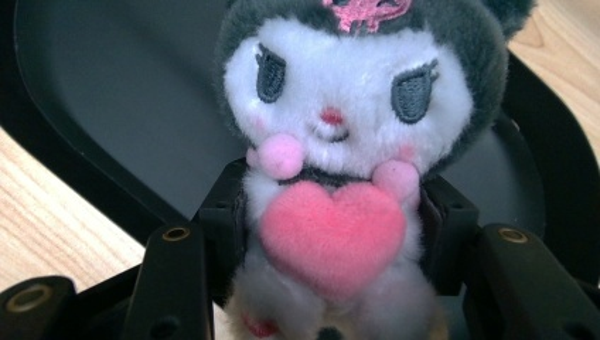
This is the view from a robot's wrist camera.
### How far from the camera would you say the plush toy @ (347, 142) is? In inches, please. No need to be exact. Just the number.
3

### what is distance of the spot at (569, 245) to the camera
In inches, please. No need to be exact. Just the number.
6

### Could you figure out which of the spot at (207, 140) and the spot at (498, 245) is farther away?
spot at (207, 140)

